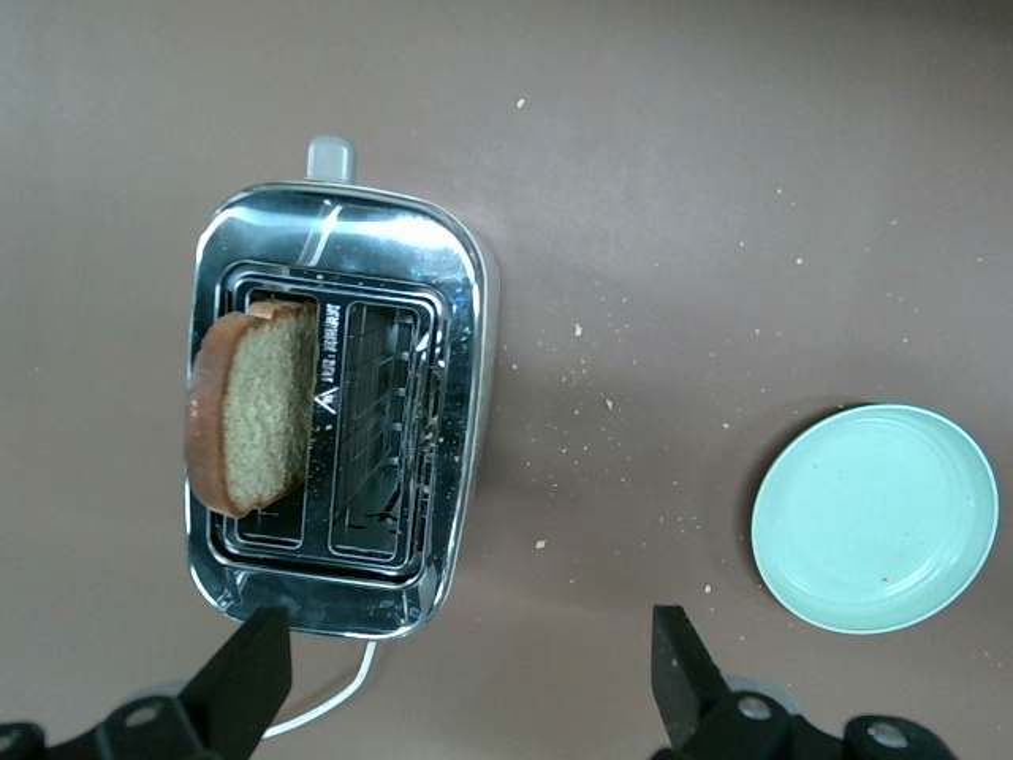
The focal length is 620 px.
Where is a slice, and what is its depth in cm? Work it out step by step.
Position in the image: (250, 380)
Edges: (241, 515), (257, 302)
Apparent size = √((257 − 241)² + (515 − 302)²) = 214 px
Actual size ≈ 10.5 cm
Depth = focal length × actual size / apparent size = 620 × 10.5 / 214 = 30.4 cm
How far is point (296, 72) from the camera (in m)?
0.458
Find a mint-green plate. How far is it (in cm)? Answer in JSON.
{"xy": [877, 510], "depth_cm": 51.0}
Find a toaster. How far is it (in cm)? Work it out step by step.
Position in the image: (353, 553)
Edges: (316, 632), (355, 186)
Apparent size = √((355 − 316)² + (632 − 186)²) = 448 px
Actual size ≈ 24.2 cm
Depth = focal length × actual size / apparent size = 620 × 24.2 / 448 = 33.5 cm
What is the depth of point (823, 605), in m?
0.522
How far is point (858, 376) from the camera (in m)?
0.495
